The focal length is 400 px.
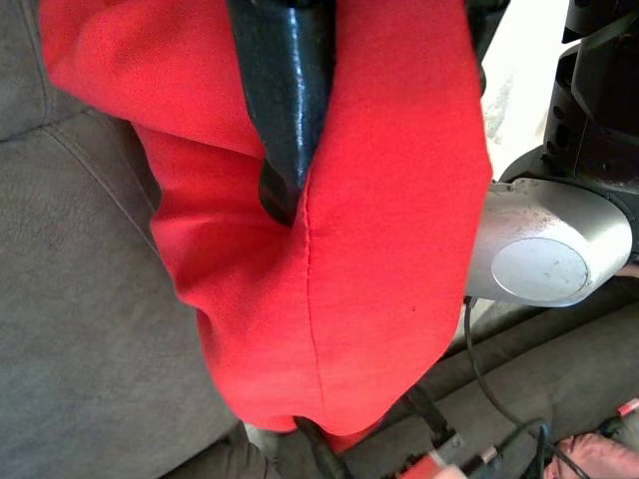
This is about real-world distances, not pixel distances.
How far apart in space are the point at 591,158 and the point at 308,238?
238 millimetres

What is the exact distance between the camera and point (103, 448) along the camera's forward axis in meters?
0.453

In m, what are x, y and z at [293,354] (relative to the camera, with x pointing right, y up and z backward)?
(-0.007, -0.027, -0.090)

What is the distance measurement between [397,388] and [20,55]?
0.340 metres

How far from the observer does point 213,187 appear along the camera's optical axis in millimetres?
116

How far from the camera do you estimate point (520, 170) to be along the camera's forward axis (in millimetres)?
301

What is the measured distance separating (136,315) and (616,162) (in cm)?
41.9

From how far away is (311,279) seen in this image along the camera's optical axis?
70 mm

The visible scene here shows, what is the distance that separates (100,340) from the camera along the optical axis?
15.25 inches

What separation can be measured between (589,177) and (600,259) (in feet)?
0.171

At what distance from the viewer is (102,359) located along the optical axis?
0.396 m

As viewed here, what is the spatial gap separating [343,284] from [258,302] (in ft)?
0.078

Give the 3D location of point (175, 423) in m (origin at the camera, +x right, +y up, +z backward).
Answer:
(-0.188, -0.239, -0.503)

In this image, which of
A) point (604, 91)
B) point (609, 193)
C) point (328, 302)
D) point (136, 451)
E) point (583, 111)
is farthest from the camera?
point (136, 451)

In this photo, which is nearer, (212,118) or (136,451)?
(212,118)

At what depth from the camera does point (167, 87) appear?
94mm

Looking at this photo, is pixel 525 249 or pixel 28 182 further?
pixel 28 182

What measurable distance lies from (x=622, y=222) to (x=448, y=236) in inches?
9.38

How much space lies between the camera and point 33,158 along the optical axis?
31.2 cm

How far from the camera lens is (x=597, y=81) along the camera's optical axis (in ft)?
0.594

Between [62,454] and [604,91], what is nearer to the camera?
[604,91]

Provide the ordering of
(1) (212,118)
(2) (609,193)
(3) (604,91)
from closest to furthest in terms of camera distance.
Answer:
(1) (212,118)
(3) (604,91)
(2) (609,193)

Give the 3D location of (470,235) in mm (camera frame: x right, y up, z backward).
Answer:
(27, 0, -73)
